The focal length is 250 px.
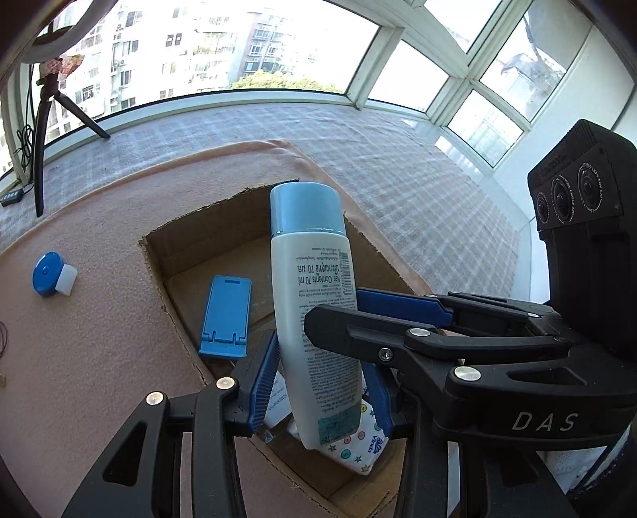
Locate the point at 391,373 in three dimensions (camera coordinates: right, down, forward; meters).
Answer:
(0.027, 0.038, 0.083)

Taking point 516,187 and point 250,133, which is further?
point 516,187

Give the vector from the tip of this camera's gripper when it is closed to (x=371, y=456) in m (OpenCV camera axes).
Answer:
(0.039, 0.106, 0.015)

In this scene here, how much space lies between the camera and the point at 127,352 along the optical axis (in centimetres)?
15.2

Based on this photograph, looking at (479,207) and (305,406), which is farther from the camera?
(479,207)

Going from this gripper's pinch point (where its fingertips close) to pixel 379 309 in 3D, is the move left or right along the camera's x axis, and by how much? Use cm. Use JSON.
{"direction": "right", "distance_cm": 3.3}

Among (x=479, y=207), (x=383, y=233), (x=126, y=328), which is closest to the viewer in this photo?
(x=126, y=328)

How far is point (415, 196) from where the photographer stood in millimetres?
449

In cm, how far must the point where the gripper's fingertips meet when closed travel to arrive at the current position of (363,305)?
3.0

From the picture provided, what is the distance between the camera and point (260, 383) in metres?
0.080

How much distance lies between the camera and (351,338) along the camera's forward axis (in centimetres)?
8.5

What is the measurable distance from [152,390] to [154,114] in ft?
1.523

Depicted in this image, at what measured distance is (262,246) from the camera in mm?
249

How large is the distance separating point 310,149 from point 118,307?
1.270ft

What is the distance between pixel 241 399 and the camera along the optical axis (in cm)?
7.1

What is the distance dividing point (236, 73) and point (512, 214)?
110.3 cm

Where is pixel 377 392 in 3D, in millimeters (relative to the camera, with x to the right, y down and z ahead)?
(21, 43, 79)

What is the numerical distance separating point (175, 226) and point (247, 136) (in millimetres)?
287

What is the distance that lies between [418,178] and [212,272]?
490 millimetres

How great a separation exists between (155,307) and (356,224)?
0.259 metres

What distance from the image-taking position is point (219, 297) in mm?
194

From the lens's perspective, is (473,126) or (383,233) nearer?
(383,233)

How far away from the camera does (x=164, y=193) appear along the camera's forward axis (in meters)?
0.246

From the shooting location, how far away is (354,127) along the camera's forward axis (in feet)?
1.800

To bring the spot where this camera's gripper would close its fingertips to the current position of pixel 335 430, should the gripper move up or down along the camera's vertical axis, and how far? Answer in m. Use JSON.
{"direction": "down", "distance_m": 0.046}

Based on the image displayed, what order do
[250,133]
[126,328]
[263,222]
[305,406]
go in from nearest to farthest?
[305,406] < [126,328] < [263,222] < [250,133]

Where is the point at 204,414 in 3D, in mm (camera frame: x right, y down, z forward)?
(-35, 43, 60)
